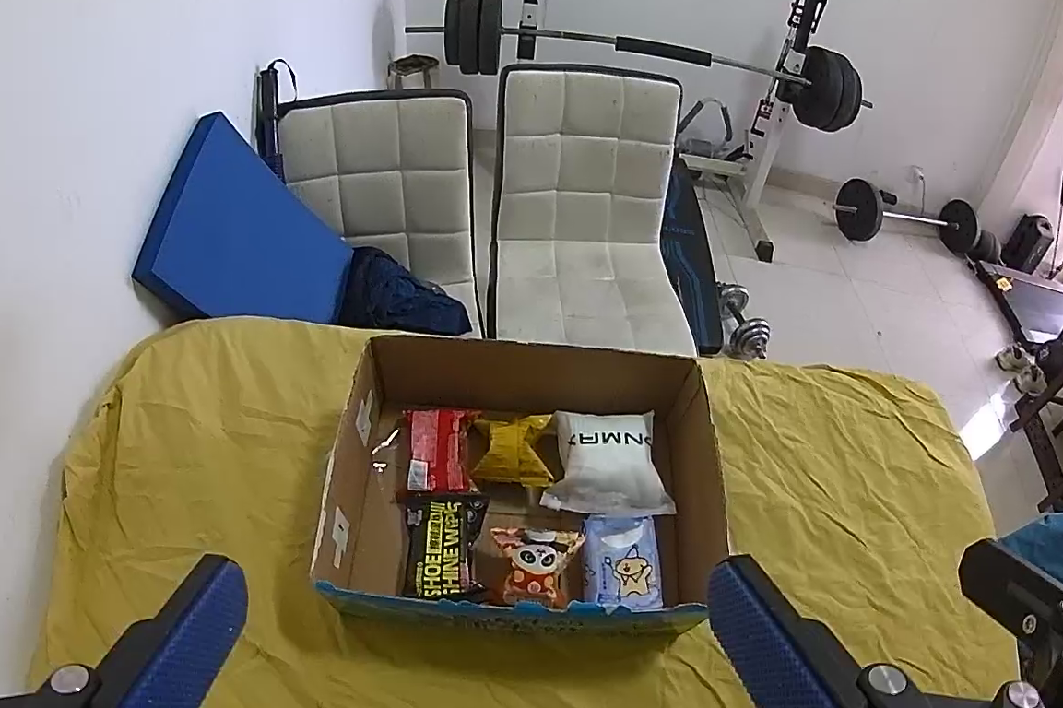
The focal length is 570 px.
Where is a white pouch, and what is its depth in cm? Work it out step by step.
Location: (605, 473)
Endpoints: (607, 515), (609, 415)
Apparent size = √((609 − 607)² + (515 − 415)²) = 100 px
Physical size ≈ 9.7 cm
Distance from the camera = focal length × physical size ÷ apparent size = 570 × 9.7 ÷ 100 = 55.3 cm
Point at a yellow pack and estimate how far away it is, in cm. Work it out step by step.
Location: (514, 461)
Endpoints: (511, 420), (512, 482)
Apparent size = √((512 − 511)² + (482 − 420)²) = 62 px
Physical size ≈ 5.9 cm
Distance from the camera = focal length × physical size ÷ apparent size = 570 × 5.9 ÷ 62 = 54.2 cm
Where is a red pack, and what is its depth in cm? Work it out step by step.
Location: (439, 450)
Endpoints: (440, 492), (441, 409)
Apparent size = √((441 − 440)² + (492 − 409)²) = 83 px
Physical size ≈ 8.4 cm
Distance from the camera = focal length × physical size ÷ apparent size = 570 × 8.4 ÷ 83 = 57.7 cm
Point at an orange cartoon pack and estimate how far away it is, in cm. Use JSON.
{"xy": [533, 565], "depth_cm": 46.3}
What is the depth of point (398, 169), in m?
1.005
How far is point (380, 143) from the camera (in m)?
0.970
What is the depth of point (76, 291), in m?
0.523
